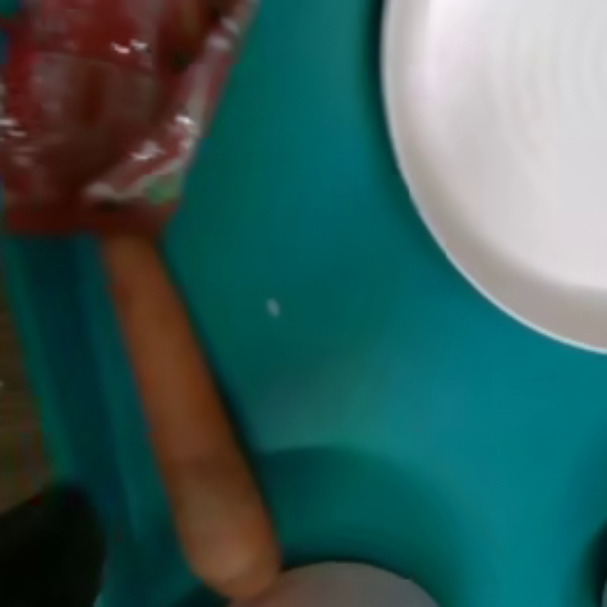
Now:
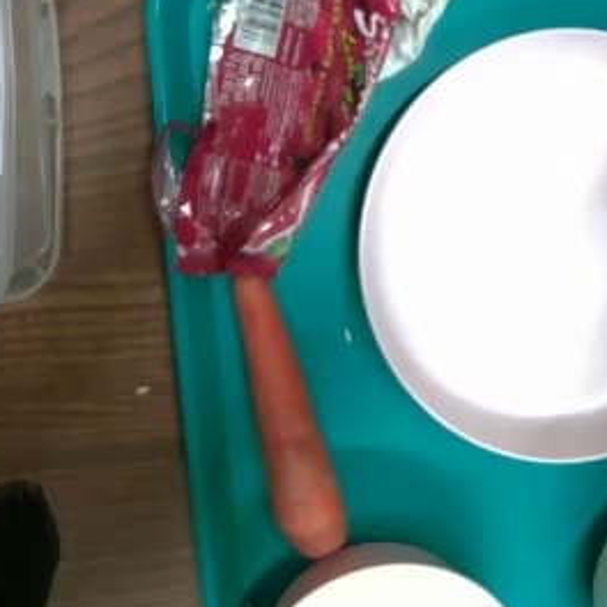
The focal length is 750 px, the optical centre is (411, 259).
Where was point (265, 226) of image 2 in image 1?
[137, 159]
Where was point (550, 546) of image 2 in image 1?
[550, 553]
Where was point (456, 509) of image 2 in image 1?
[429, 516]
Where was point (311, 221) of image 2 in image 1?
[219, 144]
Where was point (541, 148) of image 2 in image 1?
[552, 31]
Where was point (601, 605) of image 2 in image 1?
out of view
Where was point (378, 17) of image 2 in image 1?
out of view
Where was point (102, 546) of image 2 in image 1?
out of view
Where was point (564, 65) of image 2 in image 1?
out of view
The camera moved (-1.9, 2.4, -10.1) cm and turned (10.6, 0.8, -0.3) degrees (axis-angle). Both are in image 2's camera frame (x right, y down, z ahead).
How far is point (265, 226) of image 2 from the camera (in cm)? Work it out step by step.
In image 1: (137, 159)
Lens distortion: small
Corrected for the turn = (137, 159) rotated by (-10.6, -0.8, 0.3) degrees = (127, 297)
Parallax in x = 127 − 265 = -138 px
Pixels from centre = 127 − 411 = -284 px
Depth = (focal length × move right − pixels from centre × move ahead) ÷ parallax = (750 × (-1.9) − (-284) × (-10.1)) ÷ (-138) = (-1425 − 2868.4) ÷ (-138) = -4293.4 ÷ (-138) = 31.1 cm
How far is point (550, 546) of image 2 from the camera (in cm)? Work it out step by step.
In image 1: (550, 553)
Lens distortion: small
Corrected for the turn = (550, 553) rotated by (-10.6, -0.8, 0.3) degrees = (550, 727)
Parallax in y = 727 − 546 = 181 px
Pixels from centre = 727 − 259 = 468 px
Depth = (focal length × move down − pixels from centre × move ahead) ÷ parallax = (750 × 2.4 − 468 × (-10.1)) ÷ 181 = (1800 − (-4726.8)) ÷ 181 = 6526.8 ÷ 181 = 36.1 cm
